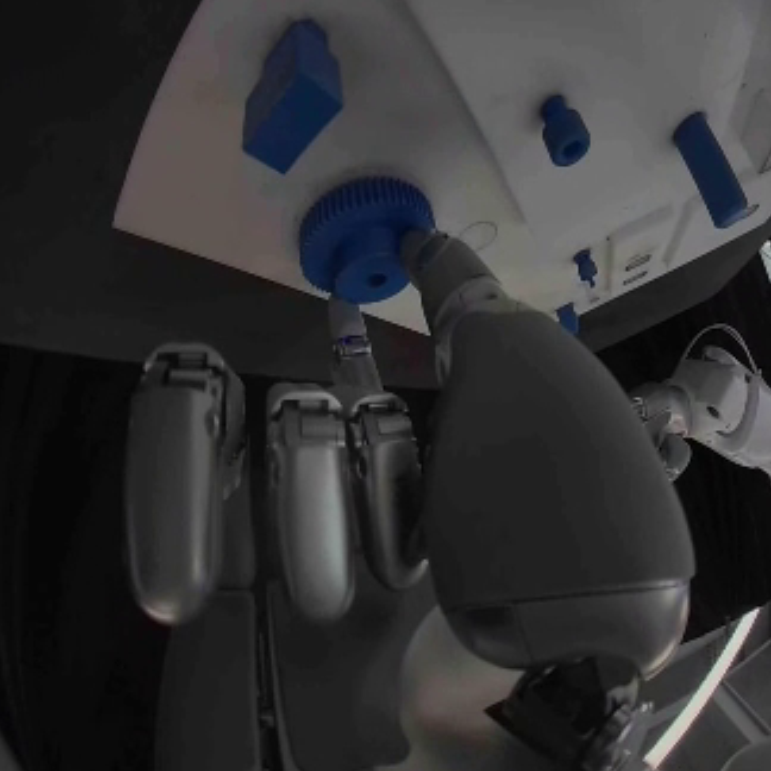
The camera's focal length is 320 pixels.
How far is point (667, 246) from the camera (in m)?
0.229
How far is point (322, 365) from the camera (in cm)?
28.2
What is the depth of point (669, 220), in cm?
17.9
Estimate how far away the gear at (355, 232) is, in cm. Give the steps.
Physical span ≈ 3.7 cm
Edges: (309, 210), (401, 254)
Span in the image = √((401 − 309)² + (254 − 210)²) = 102 px
Depth = focal length × physical span ÷ span in the image = 320 × 3.7 ÷ 102 = 11.6 cm
